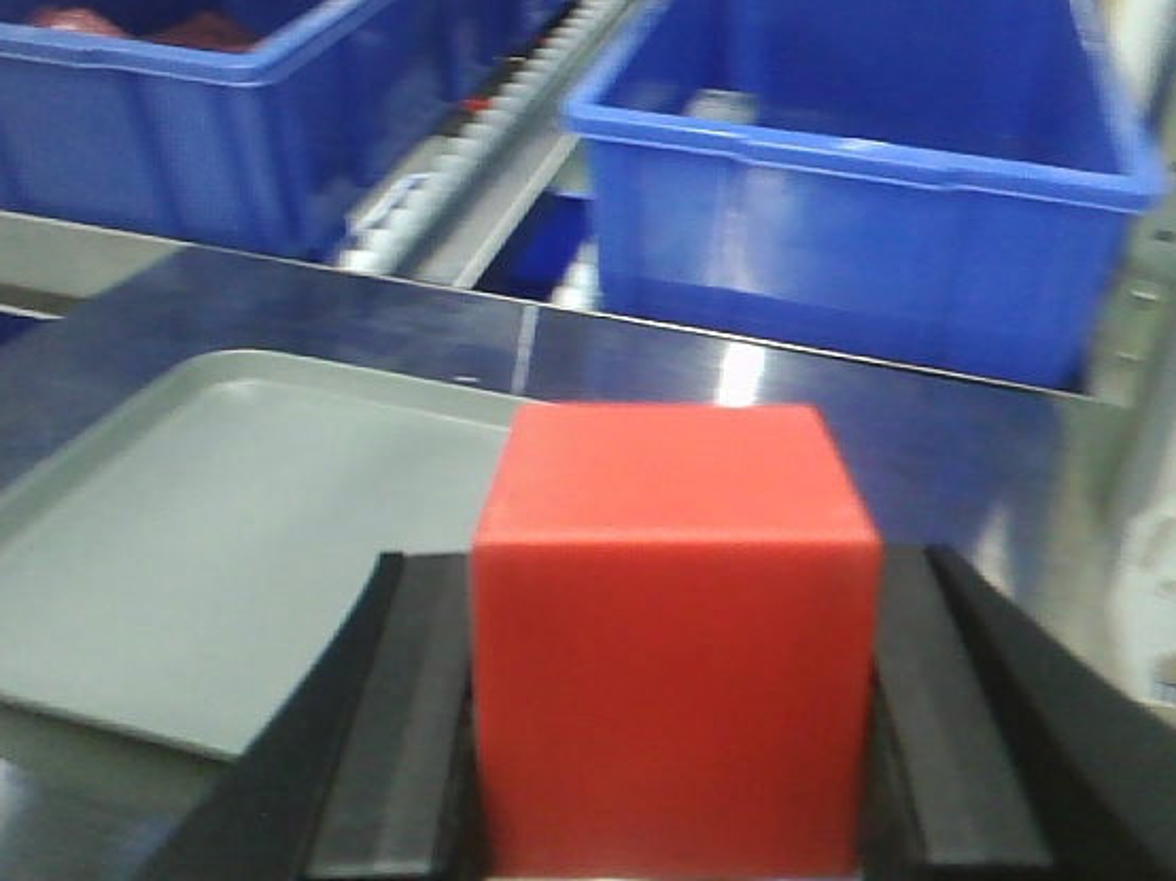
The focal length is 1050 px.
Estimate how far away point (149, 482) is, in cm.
49.8
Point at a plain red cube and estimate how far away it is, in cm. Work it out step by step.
Pixel: (678, 557)
Opposite edges: (475, 639), (870, 643)
Size in pixels = sqrt((870 - 475)^2 + (643 - 639)^2) = 395 px
Real size ≈ 3.1 cm
Distance = focal length * real size / size in pixels = 1050 * 3.1 / 395 = 8.2 cm
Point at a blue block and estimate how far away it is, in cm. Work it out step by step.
Pixel: (882, 149)
Opposite edges: (576, 92), (1158, 193)
Size in pixels = sqrt((1158 - 576)^2 + (193 - 92)^2) = 591 px
Real size ≈ 34.7 cm
Distance = focal length * real size / size in pixels = 1050 * 34.7 / 591 = 61.6 cm
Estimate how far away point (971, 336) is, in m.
0.683
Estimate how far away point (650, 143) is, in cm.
64.5
